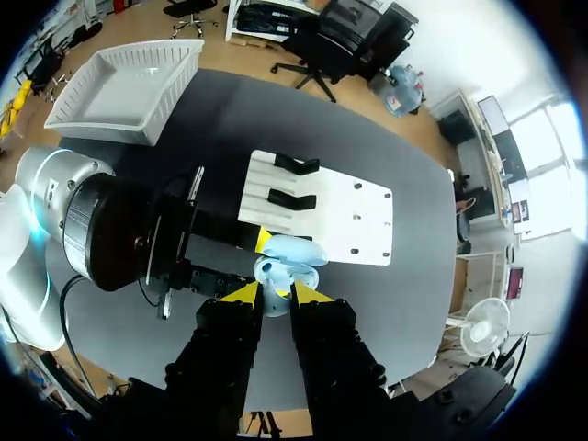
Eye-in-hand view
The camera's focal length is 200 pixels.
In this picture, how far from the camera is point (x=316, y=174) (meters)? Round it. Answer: 0.33 m
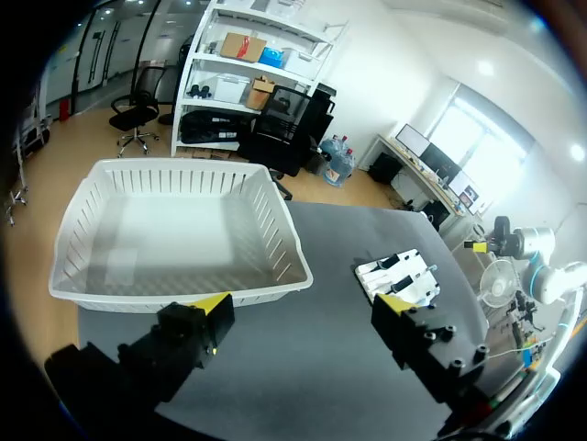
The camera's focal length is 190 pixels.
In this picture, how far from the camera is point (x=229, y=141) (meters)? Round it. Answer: 1.65 m
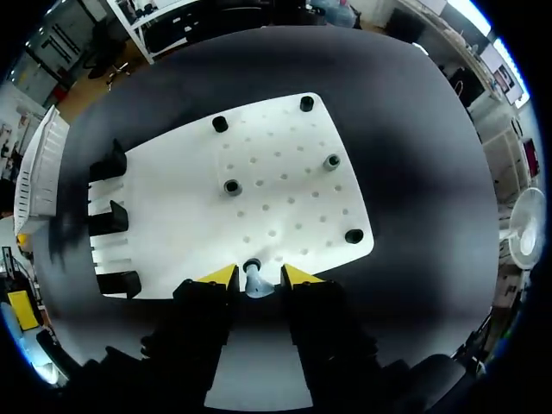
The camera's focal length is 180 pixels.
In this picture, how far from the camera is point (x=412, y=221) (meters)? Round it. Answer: 0.14 m
